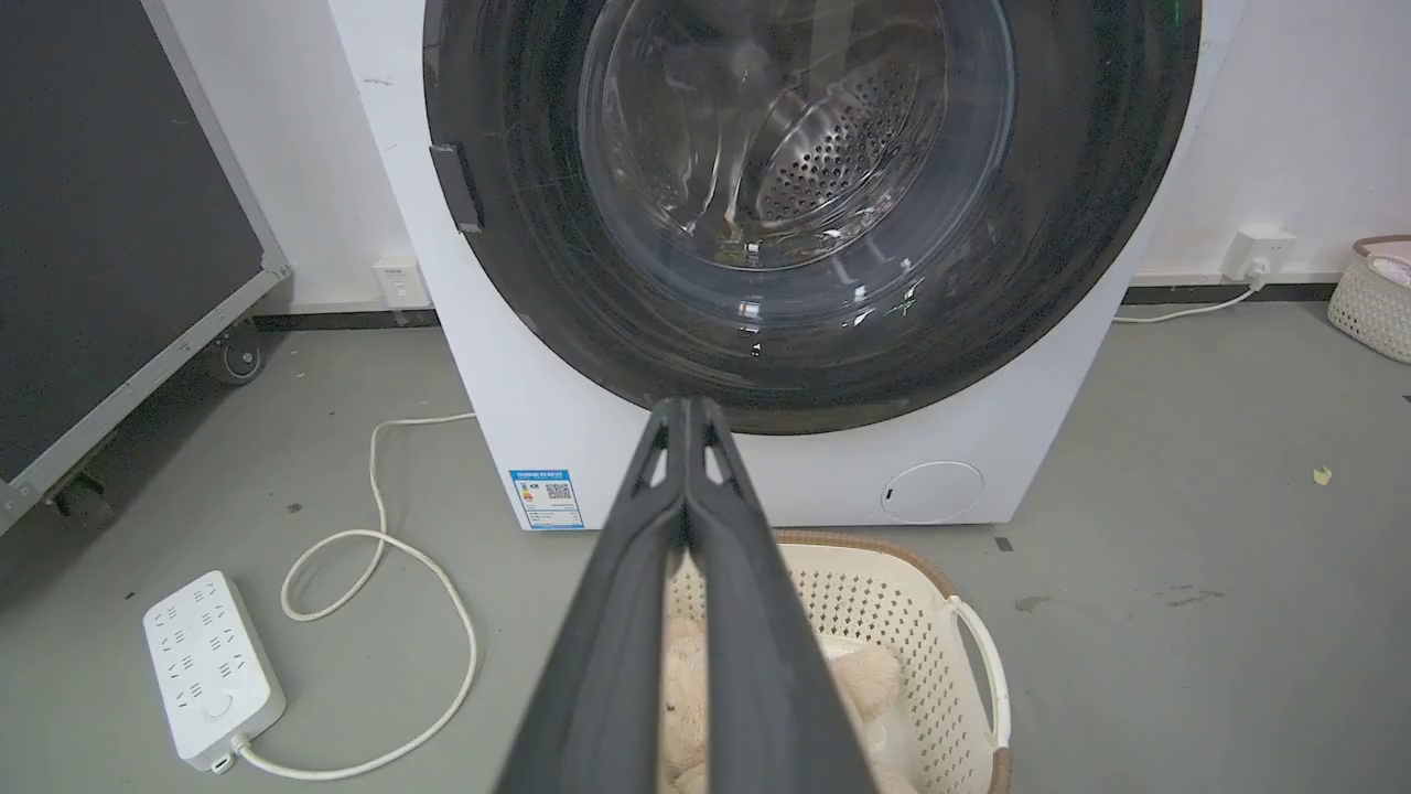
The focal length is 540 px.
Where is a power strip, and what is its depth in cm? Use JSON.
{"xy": [223, 696], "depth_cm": 53.9}
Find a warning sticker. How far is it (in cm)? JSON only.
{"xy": [541, 483], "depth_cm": 62.0}
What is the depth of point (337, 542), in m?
0.72
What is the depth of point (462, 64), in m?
0.33
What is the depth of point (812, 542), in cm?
51.1
